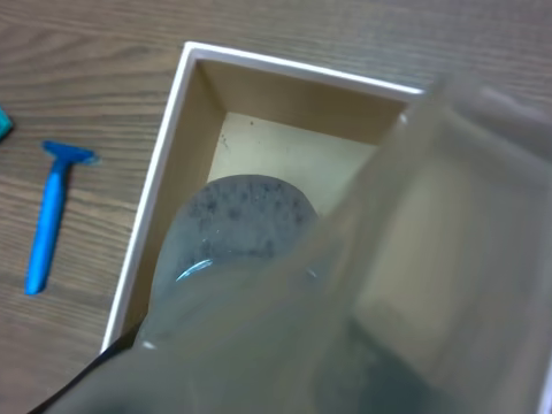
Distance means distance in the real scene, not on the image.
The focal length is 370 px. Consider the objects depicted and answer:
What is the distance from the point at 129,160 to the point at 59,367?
0.537 feet

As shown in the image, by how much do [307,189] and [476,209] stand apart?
0.11 metres

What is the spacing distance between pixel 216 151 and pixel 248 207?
7.29 inches

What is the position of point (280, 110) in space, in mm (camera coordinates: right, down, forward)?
(2, -62, 240)

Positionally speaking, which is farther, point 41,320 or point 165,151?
point 41,320

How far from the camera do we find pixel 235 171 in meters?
0.27

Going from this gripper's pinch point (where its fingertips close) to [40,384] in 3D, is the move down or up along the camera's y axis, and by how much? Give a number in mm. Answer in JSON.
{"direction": "down", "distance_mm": 99}

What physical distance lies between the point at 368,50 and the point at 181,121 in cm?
16.3

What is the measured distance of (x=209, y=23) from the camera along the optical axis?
27.6 cm

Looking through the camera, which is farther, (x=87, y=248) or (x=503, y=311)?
(x=87, y=248)

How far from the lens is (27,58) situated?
27.8 cm

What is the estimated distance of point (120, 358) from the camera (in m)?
0.07

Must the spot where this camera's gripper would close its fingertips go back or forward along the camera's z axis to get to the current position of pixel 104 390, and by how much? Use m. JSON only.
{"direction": "back", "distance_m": 0.034}

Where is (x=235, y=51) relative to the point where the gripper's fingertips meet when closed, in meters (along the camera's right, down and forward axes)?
(-0.012, -0.108, 0.080)

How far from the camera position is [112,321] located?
166 millimetres

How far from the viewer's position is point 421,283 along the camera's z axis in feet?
0.60

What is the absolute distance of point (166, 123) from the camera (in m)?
0.17

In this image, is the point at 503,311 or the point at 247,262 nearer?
the point at 247,262

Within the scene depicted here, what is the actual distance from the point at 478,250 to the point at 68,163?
272 mm

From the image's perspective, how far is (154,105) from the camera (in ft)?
0.90

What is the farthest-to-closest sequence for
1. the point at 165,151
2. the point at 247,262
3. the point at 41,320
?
the point at 41,320 → the point at 165,151 → the point at 247,262

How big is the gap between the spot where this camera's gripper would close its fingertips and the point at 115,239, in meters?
0.21

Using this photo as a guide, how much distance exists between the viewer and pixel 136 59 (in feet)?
0.91

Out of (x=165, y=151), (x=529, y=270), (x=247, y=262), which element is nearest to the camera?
(x=247, y=262)

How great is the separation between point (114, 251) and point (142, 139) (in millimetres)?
86

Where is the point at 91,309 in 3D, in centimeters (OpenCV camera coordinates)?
(-13.7, 7.7, 26.7)

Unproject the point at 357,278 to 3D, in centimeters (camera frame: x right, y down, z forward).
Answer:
(3.8, 3.4, 18.2)
